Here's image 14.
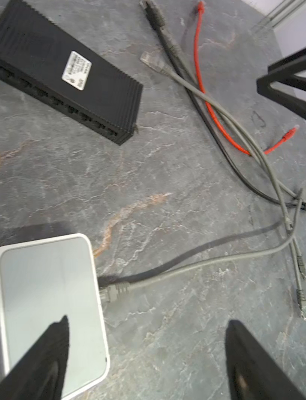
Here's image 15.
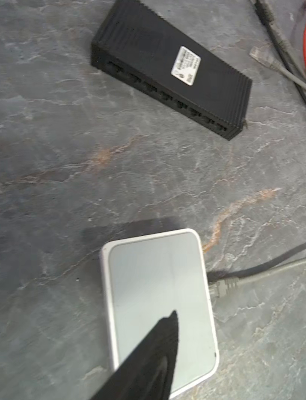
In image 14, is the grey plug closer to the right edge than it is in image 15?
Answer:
no
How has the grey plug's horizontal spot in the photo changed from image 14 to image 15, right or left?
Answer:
right
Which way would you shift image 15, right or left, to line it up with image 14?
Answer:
left
